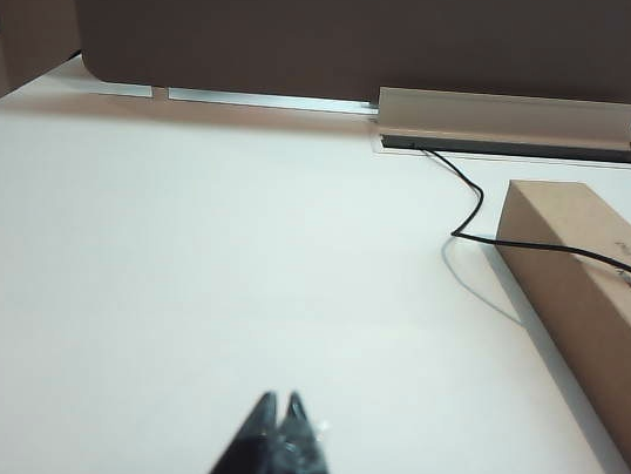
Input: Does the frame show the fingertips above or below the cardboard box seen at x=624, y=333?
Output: below
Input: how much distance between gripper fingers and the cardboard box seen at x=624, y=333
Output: 0.262 m
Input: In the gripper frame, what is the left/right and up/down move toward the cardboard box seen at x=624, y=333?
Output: right by 0.167 m, then down by 0.127 m
